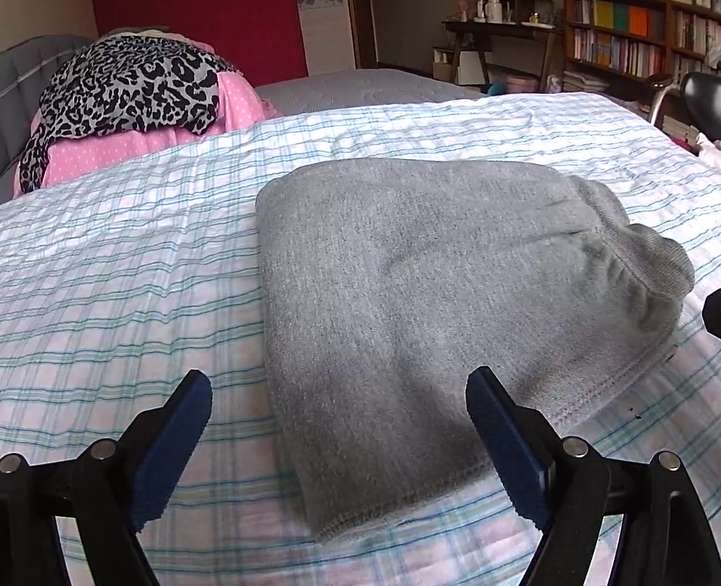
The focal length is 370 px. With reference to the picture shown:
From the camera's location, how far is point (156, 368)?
20.4 cm

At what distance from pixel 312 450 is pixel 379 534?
5.1 cm

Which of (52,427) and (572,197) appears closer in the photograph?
(52,427)

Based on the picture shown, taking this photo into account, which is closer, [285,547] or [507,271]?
[285,547]

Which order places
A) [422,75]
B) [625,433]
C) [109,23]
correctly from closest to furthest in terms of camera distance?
[625,433] → [109,23] → [422,75]

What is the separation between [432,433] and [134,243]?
1.132 feet

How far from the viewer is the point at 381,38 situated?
171.05 inches

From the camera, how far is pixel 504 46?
256.5 centimetres

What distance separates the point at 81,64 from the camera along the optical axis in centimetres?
77.9

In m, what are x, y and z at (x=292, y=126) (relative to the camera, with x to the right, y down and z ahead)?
(-0.093, -0.232, 0.471)

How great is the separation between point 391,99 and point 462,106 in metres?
1.069

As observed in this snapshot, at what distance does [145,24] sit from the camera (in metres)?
2.140

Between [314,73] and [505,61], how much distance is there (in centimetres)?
182.9

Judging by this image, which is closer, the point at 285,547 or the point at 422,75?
the point at 285,547

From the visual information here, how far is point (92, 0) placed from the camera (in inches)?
69.55

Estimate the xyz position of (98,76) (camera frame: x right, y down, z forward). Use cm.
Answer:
(-70.3, -57.7, 67.5)

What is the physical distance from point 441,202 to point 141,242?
300 mm

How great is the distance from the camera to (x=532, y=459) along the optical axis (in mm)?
69

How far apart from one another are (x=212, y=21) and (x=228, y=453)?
3.450m

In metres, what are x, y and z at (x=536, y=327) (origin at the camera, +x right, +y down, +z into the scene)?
(0.089, 0.018, 0.171)

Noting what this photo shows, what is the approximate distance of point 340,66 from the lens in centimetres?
322.3

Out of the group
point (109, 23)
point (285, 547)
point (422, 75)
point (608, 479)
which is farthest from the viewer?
point (422, 75)

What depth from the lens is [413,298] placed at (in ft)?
0.597
